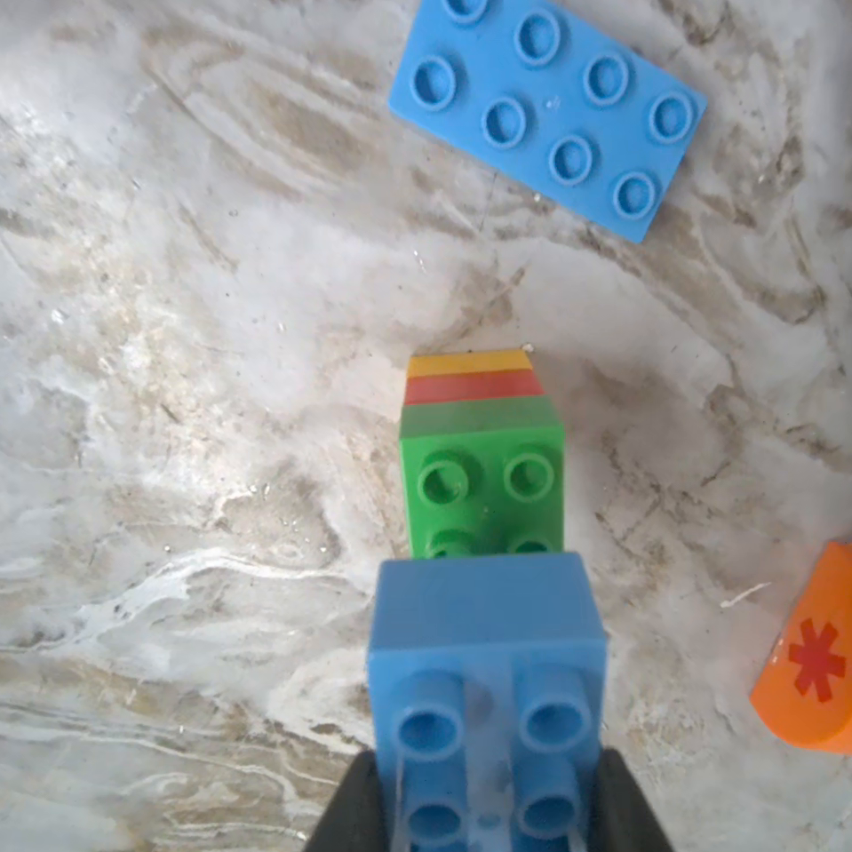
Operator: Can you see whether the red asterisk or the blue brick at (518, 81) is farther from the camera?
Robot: red asterisk
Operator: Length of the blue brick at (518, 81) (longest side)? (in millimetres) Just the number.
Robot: 63
